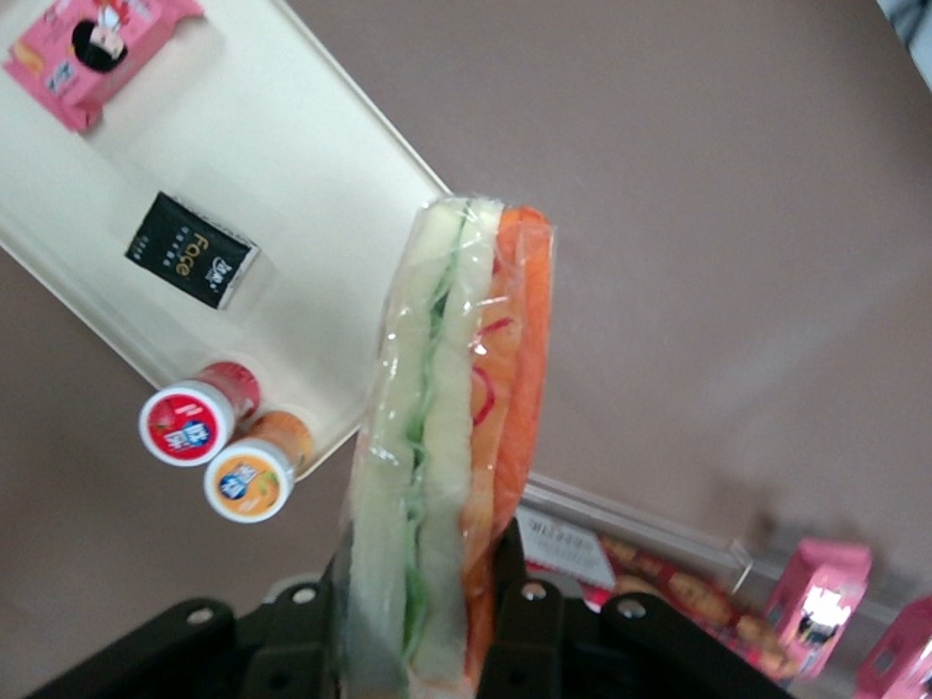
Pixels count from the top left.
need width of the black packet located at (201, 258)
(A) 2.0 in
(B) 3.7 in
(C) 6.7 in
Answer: (A) 2.0 in
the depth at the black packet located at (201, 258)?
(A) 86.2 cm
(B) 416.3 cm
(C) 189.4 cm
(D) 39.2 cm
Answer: (D) 39.2 cm
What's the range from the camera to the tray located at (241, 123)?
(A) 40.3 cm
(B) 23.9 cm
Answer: (A) 40.3 cm
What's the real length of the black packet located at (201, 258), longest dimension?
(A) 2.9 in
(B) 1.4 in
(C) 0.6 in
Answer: (A) 2.9 in
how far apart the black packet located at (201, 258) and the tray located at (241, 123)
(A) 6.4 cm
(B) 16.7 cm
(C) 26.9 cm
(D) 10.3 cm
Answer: (D) 10.3 cm
